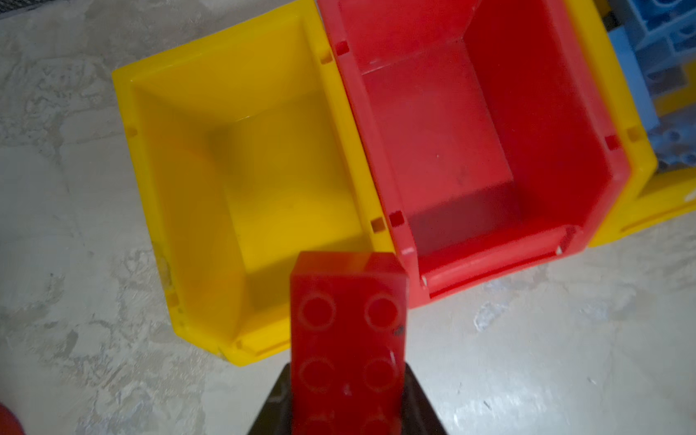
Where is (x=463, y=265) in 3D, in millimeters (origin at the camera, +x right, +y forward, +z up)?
(70, 168, -27)

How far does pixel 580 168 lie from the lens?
14.9 cm

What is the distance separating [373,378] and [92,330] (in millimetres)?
271

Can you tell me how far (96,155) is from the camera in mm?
233

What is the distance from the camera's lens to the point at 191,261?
0.157 metres

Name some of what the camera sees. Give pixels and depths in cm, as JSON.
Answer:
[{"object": "empty yellow bin", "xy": [230, 84], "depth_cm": 17.7}, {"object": "empty red bin", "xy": [542, 105], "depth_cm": 16.0}]

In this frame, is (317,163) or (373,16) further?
(317,163)

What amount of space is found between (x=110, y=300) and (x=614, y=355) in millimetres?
394

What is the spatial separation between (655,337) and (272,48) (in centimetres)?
32.4

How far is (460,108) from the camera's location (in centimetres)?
21.4

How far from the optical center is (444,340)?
211mm

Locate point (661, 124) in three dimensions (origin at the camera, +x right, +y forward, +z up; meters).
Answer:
(0.196, 0.174, 0.054)

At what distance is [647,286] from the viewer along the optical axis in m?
0.205

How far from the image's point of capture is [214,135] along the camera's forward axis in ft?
0.732

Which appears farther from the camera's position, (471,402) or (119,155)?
(119,155)

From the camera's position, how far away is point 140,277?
226 mm

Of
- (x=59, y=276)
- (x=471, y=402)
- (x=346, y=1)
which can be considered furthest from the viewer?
(x=59, y=276)
